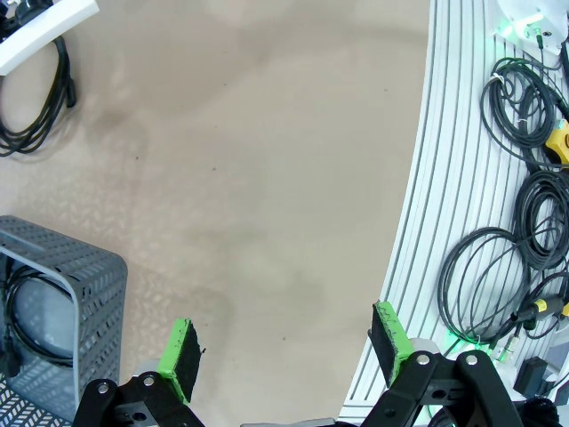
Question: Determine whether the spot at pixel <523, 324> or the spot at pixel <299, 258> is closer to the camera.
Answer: the spot at pixel <299, 258>

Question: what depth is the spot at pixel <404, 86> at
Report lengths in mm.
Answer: 327 mm

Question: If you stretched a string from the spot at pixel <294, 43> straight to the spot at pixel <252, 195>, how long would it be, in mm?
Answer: 172 mm

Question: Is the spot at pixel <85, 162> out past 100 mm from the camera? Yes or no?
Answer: yes

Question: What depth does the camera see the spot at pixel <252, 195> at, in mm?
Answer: 323 mm

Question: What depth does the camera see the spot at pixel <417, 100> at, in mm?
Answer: 330 mm

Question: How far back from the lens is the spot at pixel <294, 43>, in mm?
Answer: 313 mm

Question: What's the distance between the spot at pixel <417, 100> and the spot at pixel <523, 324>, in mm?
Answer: 493 mm

